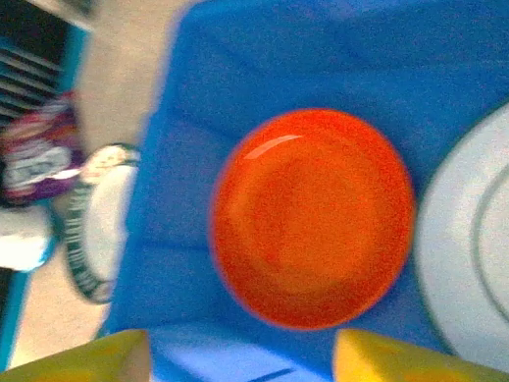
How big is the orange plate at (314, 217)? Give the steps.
Physical size ≈ 14.8 cm
Edge pixels: (312, 109), (312, 329)
Size in pixels = 329 − 109 = 220 px
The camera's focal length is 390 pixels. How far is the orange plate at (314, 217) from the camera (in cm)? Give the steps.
Distance = focal length × physical size / size in pixels = 390 × 14.8 / 220 = 26.2 cm
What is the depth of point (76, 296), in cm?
47.4
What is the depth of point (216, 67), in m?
0.28
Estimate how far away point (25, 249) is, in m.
0.49
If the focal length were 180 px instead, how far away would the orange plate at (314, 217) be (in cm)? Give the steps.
Distance = focal length × physical size / size in pixels = 180 × 14.8 / 220 = 12.1 cm
